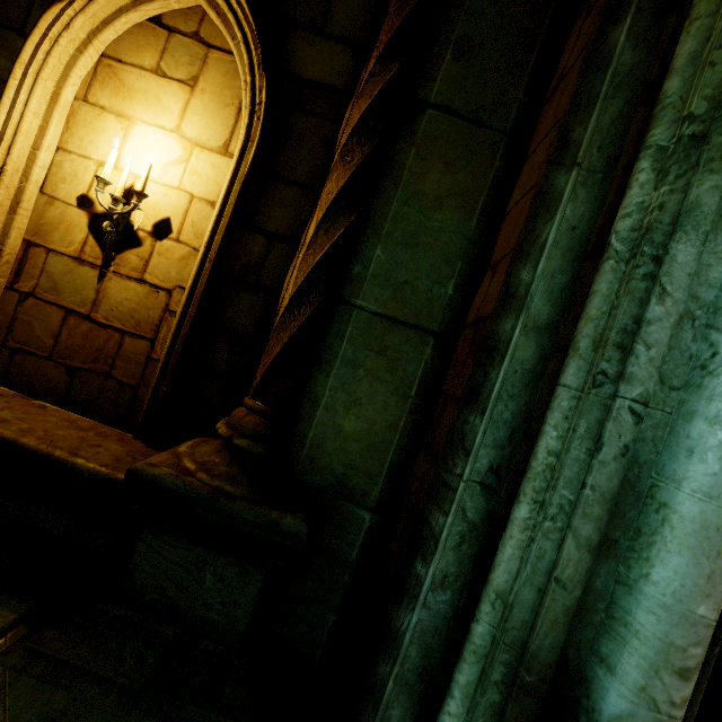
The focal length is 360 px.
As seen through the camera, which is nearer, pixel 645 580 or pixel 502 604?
pixel 645 580

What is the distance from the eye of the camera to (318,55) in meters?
2.98

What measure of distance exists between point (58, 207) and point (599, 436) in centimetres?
431

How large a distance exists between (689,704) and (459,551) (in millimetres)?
679

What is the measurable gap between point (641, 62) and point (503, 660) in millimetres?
2125

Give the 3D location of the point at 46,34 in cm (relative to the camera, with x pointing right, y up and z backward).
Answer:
(-260, 270, -298)

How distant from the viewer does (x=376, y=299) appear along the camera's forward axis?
236 centimetres

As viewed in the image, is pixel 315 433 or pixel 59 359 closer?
pixel 315 433

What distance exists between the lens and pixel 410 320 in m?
2.35

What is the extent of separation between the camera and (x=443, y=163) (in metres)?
2.36

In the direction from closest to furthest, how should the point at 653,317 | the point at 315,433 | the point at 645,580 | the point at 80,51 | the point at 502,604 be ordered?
the point at 645,580 → the point at 653,317 → the point at 502,604 → the point at 315,433 → the point at 80,51

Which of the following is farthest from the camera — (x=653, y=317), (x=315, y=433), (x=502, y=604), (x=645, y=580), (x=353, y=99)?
(x=353, y=99)

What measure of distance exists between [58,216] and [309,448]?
3126 mm

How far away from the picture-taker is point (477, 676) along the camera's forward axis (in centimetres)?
103

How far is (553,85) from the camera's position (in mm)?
2125

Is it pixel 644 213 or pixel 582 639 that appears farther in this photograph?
pixel 644 213

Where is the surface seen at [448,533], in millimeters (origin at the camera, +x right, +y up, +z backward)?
(340, -669, -1403)

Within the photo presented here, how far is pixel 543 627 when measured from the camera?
877 mm

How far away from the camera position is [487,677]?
3.23 ft

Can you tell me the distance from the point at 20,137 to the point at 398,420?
3871 millimetres

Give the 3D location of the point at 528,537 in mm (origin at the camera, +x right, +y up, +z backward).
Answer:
(477, -502, -1027)

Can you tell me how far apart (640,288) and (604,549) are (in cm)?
69

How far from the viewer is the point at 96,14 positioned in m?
3.08
